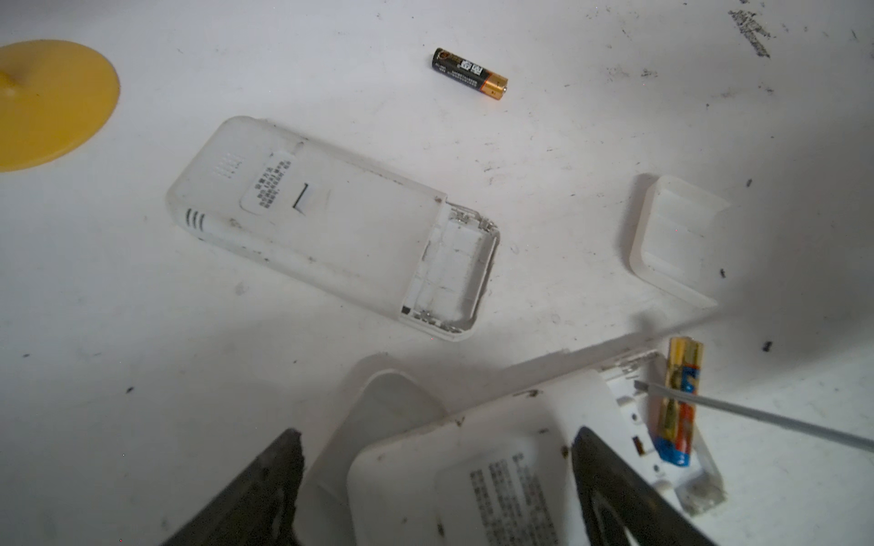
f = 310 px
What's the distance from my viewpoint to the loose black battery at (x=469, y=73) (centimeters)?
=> Around 17 centimeters
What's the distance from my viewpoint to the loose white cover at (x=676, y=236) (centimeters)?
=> Around 15 centimeters
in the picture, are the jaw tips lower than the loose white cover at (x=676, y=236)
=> Yes
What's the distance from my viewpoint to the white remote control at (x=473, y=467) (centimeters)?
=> Around 10 centimeters
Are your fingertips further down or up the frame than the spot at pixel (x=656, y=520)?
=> Up
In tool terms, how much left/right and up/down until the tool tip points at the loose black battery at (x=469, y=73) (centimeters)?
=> Right 2 centimeters, up 10 centimeters
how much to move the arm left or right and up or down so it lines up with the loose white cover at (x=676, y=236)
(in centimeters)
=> Right 12 centimeters, up 3 centimeters
